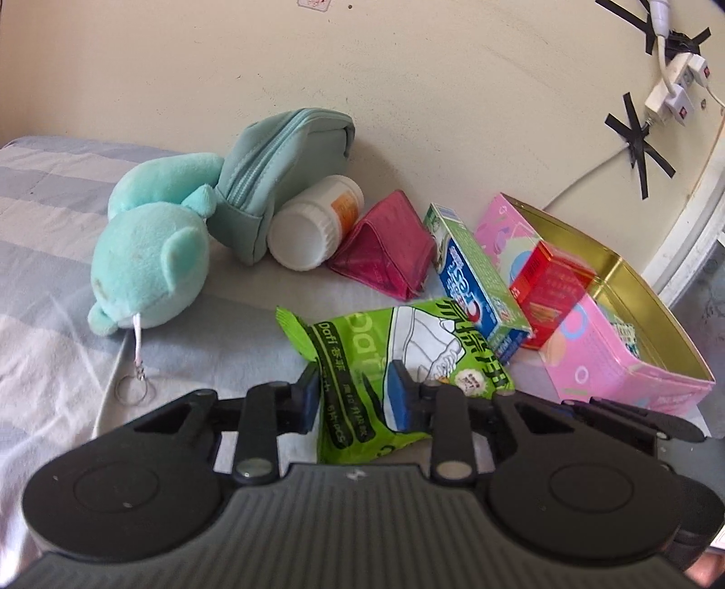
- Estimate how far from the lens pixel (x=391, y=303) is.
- 249 millimetres
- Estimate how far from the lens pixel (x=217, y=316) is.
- 187 millimetres
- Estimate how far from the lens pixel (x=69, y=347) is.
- 132 millimetres
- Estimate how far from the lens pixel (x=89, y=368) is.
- 130 millimetres
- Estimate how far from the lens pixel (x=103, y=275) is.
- 129 millimetres
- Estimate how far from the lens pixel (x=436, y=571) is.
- 38 millimetres
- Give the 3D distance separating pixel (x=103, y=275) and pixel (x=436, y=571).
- 167 millimetres
